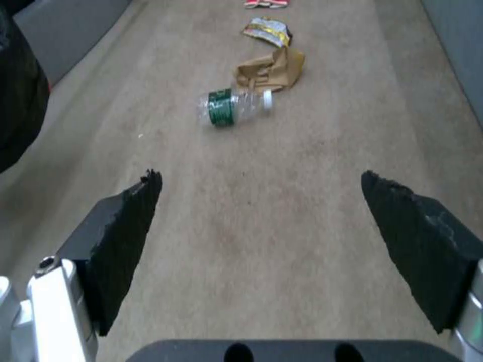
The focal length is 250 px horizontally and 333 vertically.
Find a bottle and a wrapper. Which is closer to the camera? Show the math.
Bottle: at (231, 105), depth ~ 55.1 cm
Wrapper: at (266, 31), depth ~ 75.6 cm
Depths: 55.1 < 75.6
Closer: bottle
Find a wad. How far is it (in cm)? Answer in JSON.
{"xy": [272, 71], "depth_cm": 60.3}
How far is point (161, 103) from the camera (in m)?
0.707
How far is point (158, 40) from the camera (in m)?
0.939
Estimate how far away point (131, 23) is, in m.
1.096
